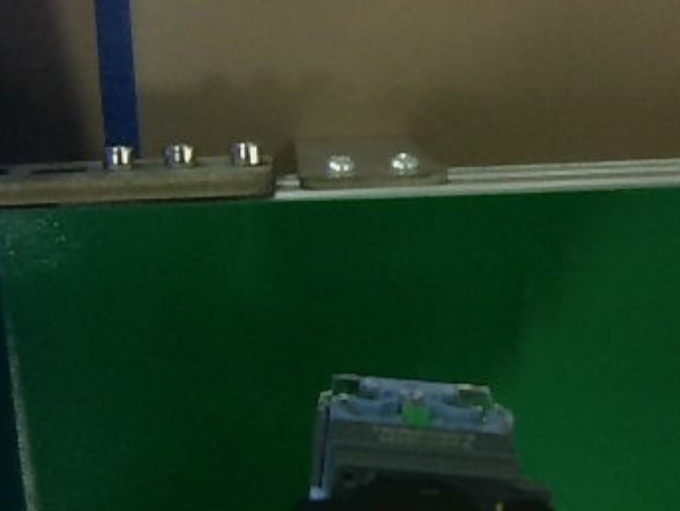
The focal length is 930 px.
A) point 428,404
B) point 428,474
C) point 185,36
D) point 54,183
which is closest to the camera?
point 428,474

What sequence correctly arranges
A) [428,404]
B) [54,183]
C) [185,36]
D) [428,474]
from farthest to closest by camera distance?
[185,36] > [54,183] > [428,404] > [428,474]

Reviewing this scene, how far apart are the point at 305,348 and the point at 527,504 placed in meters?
0.095

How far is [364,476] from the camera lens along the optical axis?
156 mm

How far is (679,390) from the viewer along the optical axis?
24.1 centimetres

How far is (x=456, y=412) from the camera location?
174 millimetres

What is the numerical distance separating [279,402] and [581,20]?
146 millimetres

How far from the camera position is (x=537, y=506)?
149 millimetres

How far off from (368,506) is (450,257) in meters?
0.097

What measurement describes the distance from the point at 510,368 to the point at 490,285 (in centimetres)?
2.3

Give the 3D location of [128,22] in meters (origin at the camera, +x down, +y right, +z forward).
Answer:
(-0.069, -0.062, 0.272)

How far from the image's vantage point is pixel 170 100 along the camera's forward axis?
27.9 cm

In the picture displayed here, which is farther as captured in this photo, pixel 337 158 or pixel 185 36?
pixel 185 36

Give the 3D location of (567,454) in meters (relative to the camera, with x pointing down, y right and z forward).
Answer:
(0.052, 0.060, 0.244)

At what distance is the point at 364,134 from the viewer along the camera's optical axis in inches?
11.22

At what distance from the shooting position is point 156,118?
0.280m

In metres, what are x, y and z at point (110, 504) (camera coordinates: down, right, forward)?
(0.063, -0.059, 0.242)

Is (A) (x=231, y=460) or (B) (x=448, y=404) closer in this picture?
(B) (x=448, y=404)

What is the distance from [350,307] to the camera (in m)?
0.233

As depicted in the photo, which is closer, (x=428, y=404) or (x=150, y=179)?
(x=428, y=404)

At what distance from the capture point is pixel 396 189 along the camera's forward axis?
231mm

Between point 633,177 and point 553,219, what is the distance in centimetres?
2.3

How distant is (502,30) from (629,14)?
0.039 m
